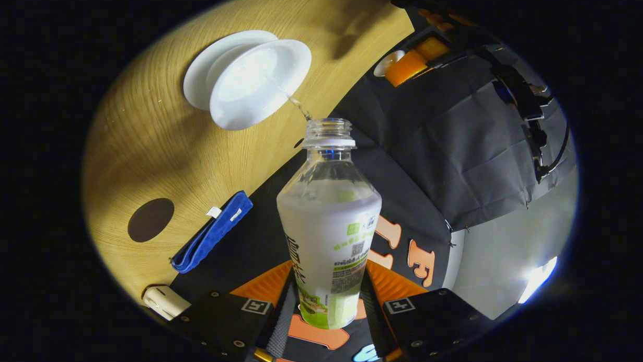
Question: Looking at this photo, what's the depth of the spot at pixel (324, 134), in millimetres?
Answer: around 85mm

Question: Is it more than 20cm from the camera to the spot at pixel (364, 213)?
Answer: no

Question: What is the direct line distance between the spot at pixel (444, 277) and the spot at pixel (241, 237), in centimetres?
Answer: around 137.1cm

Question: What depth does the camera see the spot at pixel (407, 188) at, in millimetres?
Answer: around 898mm

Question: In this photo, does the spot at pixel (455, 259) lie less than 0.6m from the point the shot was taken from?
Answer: no

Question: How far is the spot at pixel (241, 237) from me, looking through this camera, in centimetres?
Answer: around 47.4cm

